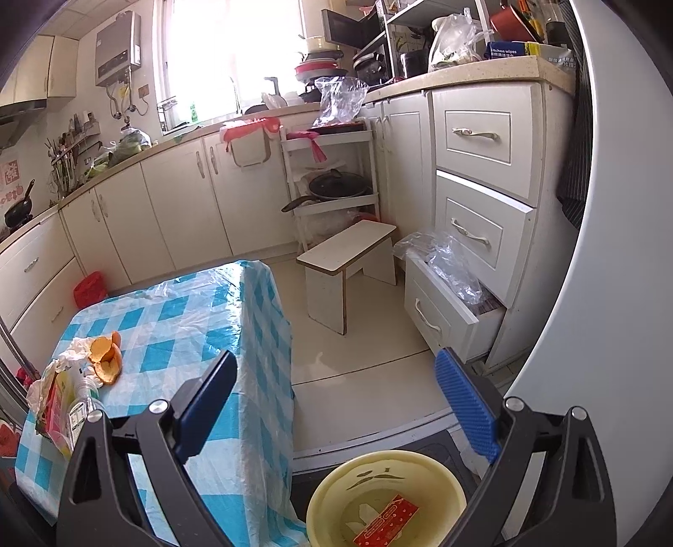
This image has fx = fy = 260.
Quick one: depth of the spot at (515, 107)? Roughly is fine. Looks like 11 inches.
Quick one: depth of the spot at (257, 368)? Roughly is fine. Looks like 14 inches.
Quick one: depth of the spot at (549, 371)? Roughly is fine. Looks like 8 inches.
